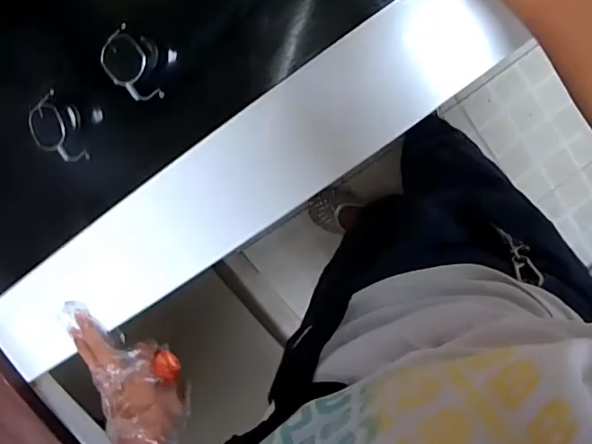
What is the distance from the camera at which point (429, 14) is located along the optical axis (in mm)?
392

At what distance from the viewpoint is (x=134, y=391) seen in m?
0.492

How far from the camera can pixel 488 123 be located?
116.5 centimetres

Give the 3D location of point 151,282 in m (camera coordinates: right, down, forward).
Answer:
(-0.136, 0.060, 0.512)

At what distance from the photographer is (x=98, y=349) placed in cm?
51.5

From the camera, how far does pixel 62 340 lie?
557mm

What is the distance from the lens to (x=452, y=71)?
0.407m

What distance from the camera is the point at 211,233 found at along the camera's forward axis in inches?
18.81

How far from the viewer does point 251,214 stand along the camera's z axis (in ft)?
1.523

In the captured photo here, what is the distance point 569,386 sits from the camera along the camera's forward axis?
0.177 m
